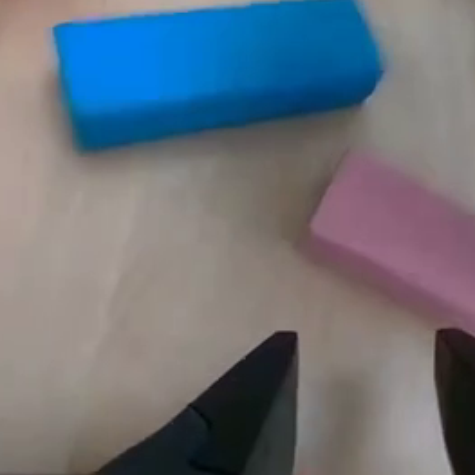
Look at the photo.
Prompt: A puck slides from the pink block near (454, 266) horizontally toward the left border of the image. Will it go over the image's central vertical line?
Response: yes

Prompt: If this photo were mirrored by mistake, on which side of the blue block near (224, 67) would the pink block near (454, 266) appear, left or right?
Response: left

